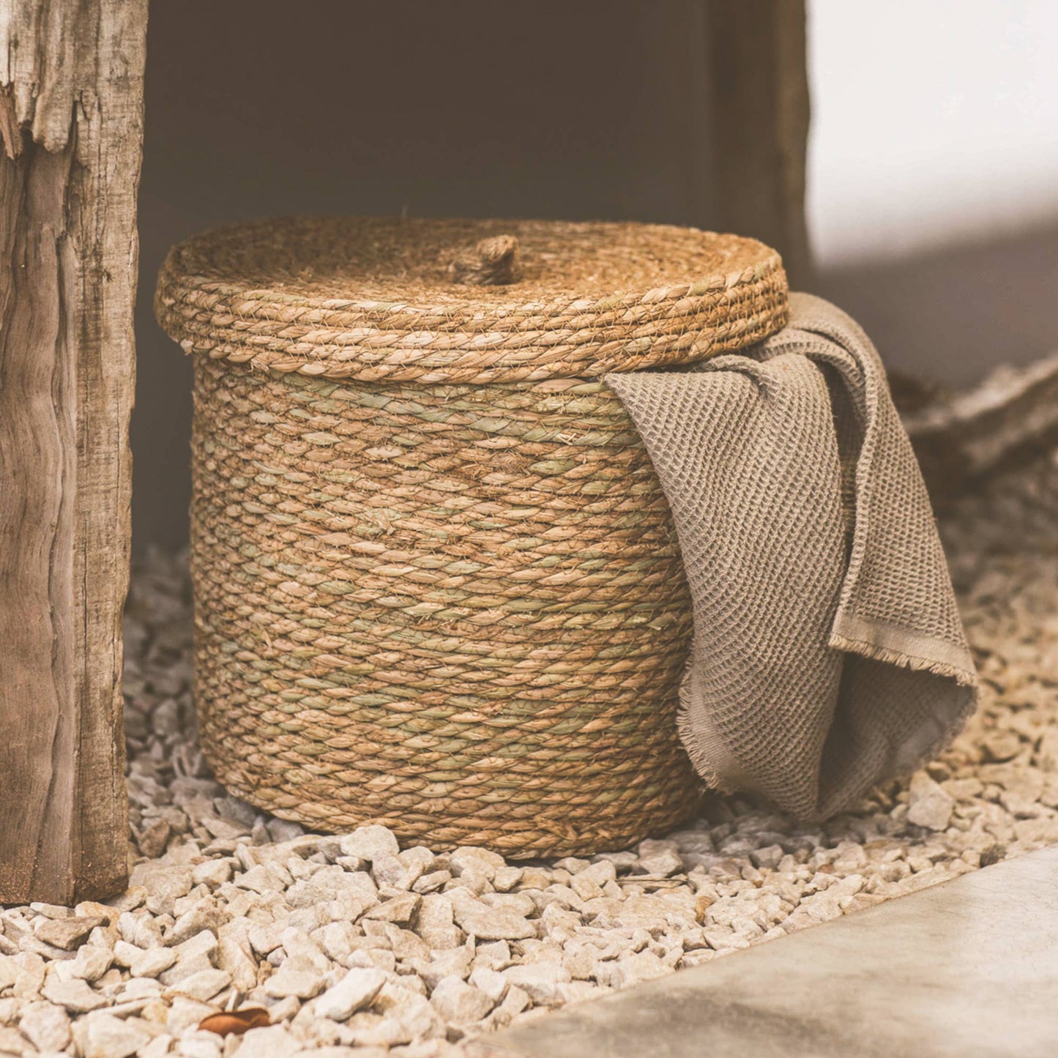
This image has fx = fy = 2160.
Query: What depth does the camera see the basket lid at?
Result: 45.4 in.
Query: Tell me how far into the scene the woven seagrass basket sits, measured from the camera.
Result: 44.3 in.
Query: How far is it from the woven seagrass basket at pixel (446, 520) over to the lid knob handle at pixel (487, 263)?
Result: 6.3 in.
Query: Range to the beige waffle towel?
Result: 44.4 in.
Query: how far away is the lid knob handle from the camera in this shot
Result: 46.9 in.
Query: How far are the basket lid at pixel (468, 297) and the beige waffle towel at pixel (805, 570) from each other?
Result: 9.1 in.
